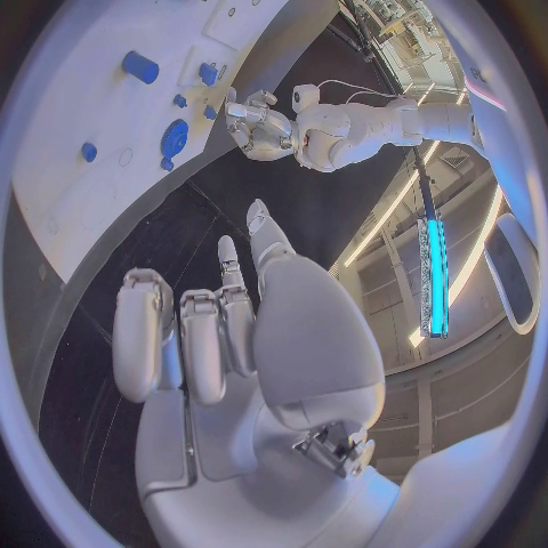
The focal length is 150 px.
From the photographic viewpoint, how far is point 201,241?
34.18 inches

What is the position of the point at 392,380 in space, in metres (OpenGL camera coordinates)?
(1.285, -0.895, -1.156)

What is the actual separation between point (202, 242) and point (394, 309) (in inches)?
120.62

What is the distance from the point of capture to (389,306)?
2.26 meters

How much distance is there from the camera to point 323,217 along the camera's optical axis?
3.727 feet

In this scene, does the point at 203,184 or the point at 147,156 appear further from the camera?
the point at 203,184

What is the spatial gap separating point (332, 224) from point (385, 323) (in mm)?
2210

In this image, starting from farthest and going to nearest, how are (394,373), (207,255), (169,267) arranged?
(394,373) > (207,255) > (169,267)

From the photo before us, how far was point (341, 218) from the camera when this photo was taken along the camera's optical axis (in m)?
1.15

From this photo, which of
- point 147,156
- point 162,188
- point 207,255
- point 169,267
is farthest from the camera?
point 207,255

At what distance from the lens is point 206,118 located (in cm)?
25.3

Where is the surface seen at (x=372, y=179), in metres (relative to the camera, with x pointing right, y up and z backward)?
(0.858, 0.624, -1.016)

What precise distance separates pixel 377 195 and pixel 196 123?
1.41 metres

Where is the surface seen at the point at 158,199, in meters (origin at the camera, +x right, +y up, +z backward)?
(-0.259, 0.140, -0.289)

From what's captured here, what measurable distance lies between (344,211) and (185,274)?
1.20 metres

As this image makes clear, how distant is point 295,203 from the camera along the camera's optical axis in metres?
1.07

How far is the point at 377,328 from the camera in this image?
2.37 m

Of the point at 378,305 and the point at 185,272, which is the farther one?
the point at 378,305

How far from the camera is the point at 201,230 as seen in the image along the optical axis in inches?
34.19

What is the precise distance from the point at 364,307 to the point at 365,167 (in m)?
2.22

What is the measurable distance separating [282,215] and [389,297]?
249.3cm

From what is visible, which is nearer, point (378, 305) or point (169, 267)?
point (169, 267)

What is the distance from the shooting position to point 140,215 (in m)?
0.25
